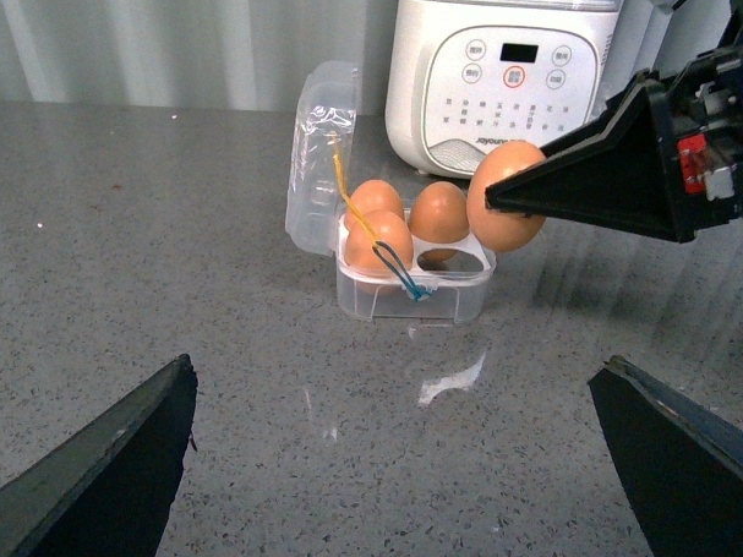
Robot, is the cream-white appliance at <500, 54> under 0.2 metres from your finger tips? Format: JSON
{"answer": false}
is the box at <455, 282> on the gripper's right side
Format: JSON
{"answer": true}
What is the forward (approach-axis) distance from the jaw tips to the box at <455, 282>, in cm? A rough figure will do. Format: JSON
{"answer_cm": 17}
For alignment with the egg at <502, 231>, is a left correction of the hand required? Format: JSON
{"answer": false}
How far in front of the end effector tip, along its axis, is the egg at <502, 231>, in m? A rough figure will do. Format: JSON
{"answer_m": 0.15}
